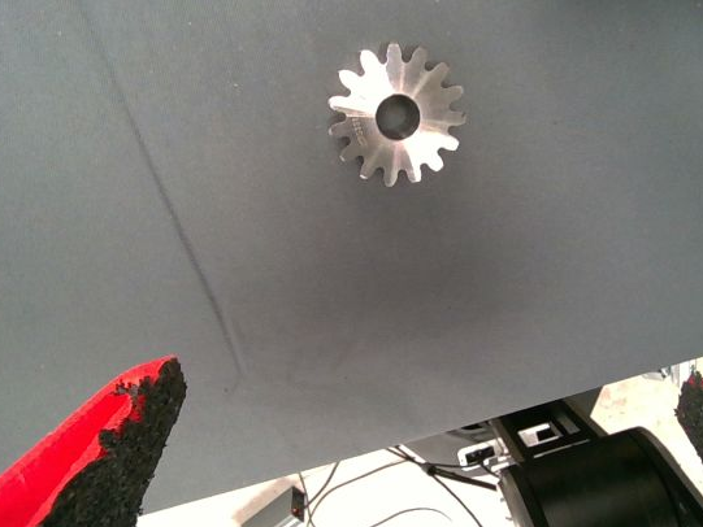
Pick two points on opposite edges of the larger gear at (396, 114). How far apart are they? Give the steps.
Physical size: about 4.5 cm
Opposite edges: (390, 44), (401, 169)
Size in the image = sqrt((401 - 390)^2 + (169 - 44)^2) = 125 px
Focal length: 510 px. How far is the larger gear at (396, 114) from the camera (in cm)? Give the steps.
Depth = focal length * physical size / size in the image = 510 * 4.5 / 125 = 18.4 cm
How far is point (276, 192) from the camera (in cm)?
22.6
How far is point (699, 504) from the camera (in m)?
0.485
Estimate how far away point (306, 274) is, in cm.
24.3
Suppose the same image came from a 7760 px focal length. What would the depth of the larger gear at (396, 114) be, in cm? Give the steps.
Depth = focal length * physical size / size in the image = 7760 * 4.5 / 125 = 279.4 cm
